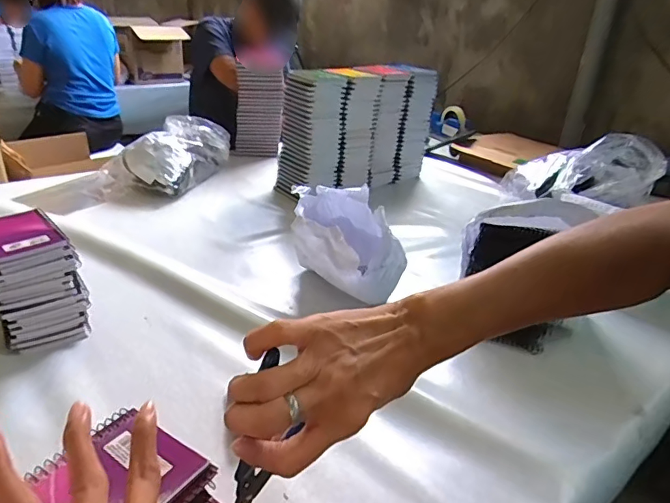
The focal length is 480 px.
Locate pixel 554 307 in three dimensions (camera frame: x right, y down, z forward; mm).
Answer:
(157, 40, 354)

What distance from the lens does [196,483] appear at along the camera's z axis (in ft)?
0.993

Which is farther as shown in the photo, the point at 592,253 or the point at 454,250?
the point at 454,250

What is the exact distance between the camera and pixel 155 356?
2.062 ft

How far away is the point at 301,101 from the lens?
3.630ft

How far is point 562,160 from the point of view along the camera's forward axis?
1.109 meters

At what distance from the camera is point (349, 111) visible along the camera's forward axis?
1142 mm

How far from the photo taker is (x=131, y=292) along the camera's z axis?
0.752 meters

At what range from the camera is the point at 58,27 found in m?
1.973

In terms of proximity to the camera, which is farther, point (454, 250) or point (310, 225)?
point (454, 250)

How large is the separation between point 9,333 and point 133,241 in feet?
1.054

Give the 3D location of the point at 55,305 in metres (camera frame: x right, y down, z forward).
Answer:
(-0.366, 0.071, 0.610)

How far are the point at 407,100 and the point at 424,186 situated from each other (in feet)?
0.799

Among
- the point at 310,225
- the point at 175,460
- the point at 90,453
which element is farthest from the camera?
the point at 310,225

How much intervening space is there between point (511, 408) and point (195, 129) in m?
1.033

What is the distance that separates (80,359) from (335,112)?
76.7 cm

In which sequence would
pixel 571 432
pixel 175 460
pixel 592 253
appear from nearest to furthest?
pixel 175 460
pixel 592 253
pixel 571 432

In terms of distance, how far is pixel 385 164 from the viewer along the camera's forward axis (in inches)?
50.90

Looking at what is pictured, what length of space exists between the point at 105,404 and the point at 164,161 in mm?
715

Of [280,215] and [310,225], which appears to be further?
[280,215]

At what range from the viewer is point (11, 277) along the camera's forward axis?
1.821ft

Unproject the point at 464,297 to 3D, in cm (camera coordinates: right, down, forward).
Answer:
(8.8, 3.1, 33.5)

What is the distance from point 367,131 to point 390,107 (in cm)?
8.8
